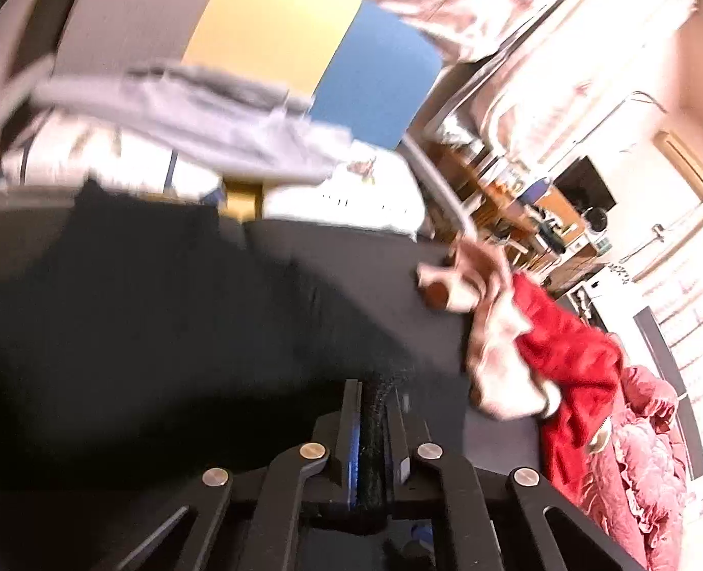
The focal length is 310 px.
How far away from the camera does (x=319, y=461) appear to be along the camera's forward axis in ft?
0.235

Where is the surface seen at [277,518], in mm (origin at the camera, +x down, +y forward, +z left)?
(48, 51, 16)

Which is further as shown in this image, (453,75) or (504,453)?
(453,75)

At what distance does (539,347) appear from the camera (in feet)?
1.516

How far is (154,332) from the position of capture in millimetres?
214

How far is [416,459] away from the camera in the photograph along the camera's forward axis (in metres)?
0.073

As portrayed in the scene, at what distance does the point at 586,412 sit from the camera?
0.405m

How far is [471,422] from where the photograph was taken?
36.1 centimetres

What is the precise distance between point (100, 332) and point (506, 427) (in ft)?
1.674

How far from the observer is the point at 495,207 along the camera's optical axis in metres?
1.169

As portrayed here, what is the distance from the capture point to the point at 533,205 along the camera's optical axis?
168.2 centimetres

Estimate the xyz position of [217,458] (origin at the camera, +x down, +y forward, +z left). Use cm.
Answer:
(12.0, 18.3, 9.7)

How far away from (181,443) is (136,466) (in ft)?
0.133

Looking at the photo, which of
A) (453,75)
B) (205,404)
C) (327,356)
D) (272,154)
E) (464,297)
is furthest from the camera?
(453,75)

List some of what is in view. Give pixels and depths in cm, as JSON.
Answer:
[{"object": "black knit garment", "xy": [164, 356], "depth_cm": 20.7}]

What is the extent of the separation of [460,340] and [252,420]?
343mm

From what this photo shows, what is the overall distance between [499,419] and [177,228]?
48.8cm

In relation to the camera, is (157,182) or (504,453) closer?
(504,453)
